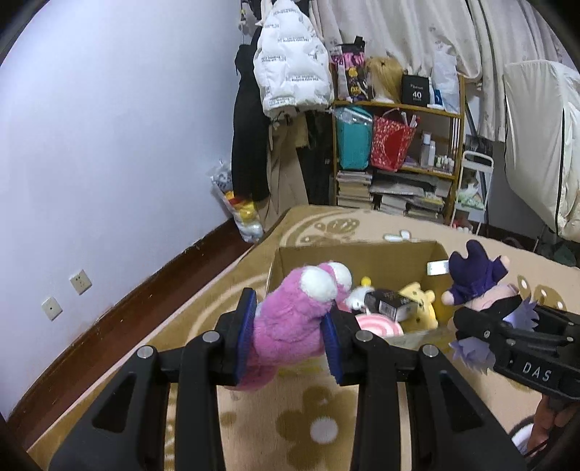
In camera coordinates, the small black carton seen at (x=391, y=302) has a depth of two hundred fifty-three millimetres.
From the lens, the spot at (x=247, y=231) is about one thousand two hundred eighty-five millimetres away.
In terms of distance to the camera, between the cluttered wooden shelf seen at (x=399, y=144) and the spot at (x=218, y=371) the larger belongs to the cluttered wooden shelf seen at (x=399, y=144).
The lilac wall seen at (x=108, y=144) lies at roughly six hundred thirty-nine millimetres from the camera.
